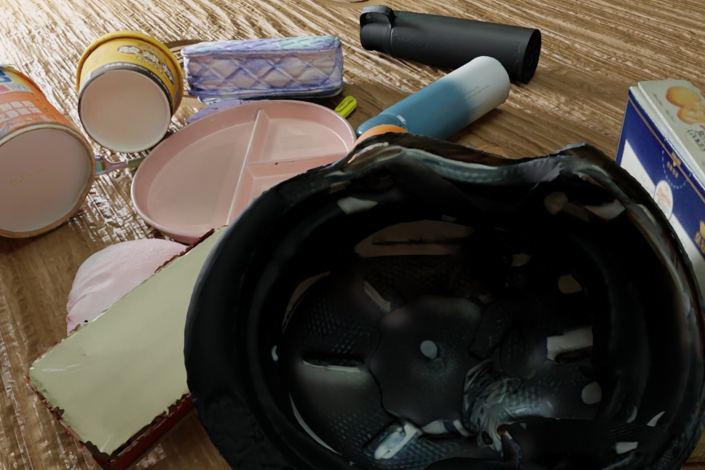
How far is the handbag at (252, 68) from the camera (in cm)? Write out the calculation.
Opposite edges: (185, 73), (343, 65)
Actual size across the line of sight ~ 19.8 cm
Apparent size = sqrt((343 - 185)**2 + (73 - 65)**2) = 158 px
Focal length ~ 670 px
Depth = focal length * actual size / apparent size = 670 * 19.8 / 158 = 84.0 cm
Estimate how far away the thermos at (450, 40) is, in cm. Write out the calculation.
Opposite edges: (360, 26), (539, 57)
Actual size across the line of sight ~ 24.3 cm
Apparent size = sqrt((539 - 360)**2 + (57 - 26)**2) = 182 px
Depth = focal length * actual size / apparent size = 670 * 24.3 / 182 = 89.5 cm
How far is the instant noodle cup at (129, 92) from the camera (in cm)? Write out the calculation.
Opposite edges: (129, 31), (129, 153)
Actual size across the line of sight ~ 13.6 cm
Apparent size = 153 - 31 = 122 px
Depth = focal length * actual size / apparent size = 670 * 13.6 / 122 = 74.7 cm
